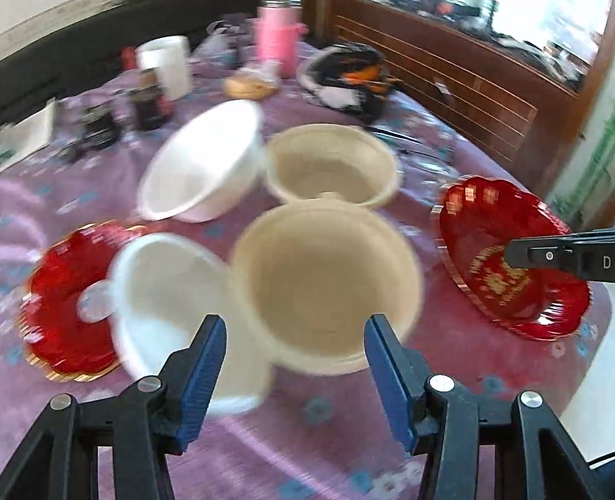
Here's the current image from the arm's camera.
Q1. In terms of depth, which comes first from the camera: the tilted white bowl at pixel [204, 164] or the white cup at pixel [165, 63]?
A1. The tilted white bowl

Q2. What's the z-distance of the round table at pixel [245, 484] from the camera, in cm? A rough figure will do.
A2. Approx. 18 cm

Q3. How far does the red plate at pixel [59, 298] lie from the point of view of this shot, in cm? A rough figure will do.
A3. Approx. 24 cm

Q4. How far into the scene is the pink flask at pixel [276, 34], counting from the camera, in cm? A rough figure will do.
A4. Approx. 47 cm

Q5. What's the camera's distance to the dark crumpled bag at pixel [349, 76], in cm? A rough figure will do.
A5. Approx. 46 cm

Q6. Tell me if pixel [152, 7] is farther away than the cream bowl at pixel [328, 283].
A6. Yes

